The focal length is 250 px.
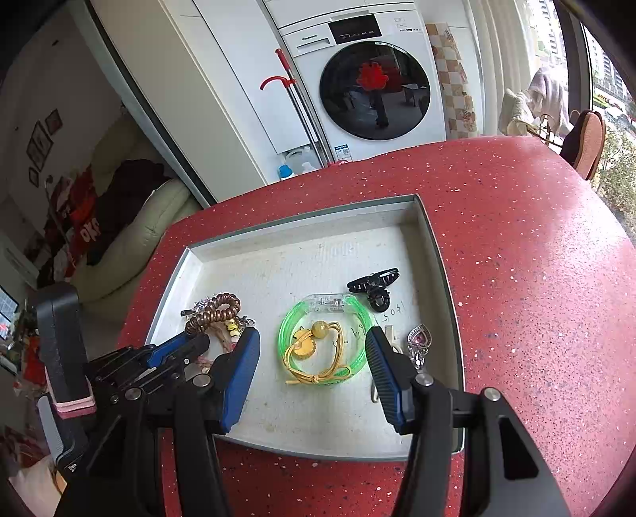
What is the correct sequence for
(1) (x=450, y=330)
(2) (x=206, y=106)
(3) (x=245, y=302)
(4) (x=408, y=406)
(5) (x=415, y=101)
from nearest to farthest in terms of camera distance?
1. (4) (x=408, y=406)
2. (1) (x=450, y=330)
3. (3) (x=245, y=302)
4. (2) (x=206, y=106)
5. (5) (x=415, y=101)

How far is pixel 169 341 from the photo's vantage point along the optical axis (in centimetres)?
19.1

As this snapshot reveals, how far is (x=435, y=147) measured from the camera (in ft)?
0.99

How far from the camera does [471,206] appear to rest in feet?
0.71

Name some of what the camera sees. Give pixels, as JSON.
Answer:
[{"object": "green translucent bangle", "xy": [357, 318]}]

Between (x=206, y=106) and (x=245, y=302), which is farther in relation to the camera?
(x=206, y=106)

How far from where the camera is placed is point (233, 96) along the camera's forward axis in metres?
0.77

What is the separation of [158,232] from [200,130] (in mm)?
415

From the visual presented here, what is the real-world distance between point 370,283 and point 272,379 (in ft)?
0.36

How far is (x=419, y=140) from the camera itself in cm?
98.8

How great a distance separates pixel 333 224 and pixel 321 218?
0.01 m

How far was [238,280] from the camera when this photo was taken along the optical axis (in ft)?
0.89

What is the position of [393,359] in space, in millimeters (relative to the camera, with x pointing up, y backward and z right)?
(-35, -89, 33)

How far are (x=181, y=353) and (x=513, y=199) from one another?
0.37 metres

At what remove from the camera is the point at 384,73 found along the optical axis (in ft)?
2.46

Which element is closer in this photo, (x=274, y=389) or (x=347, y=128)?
(x=274, y=389)

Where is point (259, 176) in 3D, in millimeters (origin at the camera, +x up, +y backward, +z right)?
(385, -927, -211)

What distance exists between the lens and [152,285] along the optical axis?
0.36 meters
